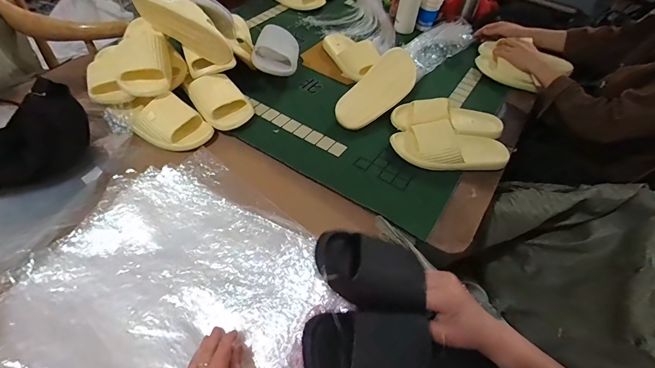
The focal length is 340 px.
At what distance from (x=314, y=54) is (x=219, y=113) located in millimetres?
395

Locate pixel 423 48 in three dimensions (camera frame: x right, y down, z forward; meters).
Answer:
(0.285, -0.400, 1.001)

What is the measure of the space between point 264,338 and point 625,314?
0.586 meters

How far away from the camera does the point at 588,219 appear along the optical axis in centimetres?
71.0

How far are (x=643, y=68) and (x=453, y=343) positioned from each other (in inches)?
29.29

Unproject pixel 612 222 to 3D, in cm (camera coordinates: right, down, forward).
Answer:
(57.7, 7.8, 68.5)

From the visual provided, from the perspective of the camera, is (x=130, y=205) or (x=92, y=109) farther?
(x=92, y=109)

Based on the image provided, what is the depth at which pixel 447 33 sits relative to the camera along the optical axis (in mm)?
1060

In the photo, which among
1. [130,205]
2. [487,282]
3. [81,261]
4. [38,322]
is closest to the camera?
[38,322]

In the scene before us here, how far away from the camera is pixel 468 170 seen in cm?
69.4

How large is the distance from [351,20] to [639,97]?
779 mm

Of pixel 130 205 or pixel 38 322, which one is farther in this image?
pixel 130 205

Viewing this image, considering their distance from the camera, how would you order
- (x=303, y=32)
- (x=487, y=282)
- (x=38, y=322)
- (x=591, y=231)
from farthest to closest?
(x=303, y=32)
(x=487, y=282)
(x=591, y=231)
(x=38, y=322)

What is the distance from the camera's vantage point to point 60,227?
1.817 ft

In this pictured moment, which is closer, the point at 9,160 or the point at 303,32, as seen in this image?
the point at 9,160

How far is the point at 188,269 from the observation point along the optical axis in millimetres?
518

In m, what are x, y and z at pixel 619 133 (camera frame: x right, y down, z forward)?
(0.644, -0.112, 0.746)

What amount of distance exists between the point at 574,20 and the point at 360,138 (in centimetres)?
85.7

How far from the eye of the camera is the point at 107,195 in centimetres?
56.6

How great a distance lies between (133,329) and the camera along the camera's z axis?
45.7cm

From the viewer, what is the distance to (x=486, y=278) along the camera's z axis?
0.846 meters

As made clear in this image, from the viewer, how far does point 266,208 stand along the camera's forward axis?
0.570 metres

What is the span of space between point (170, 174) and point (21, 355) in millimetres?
310
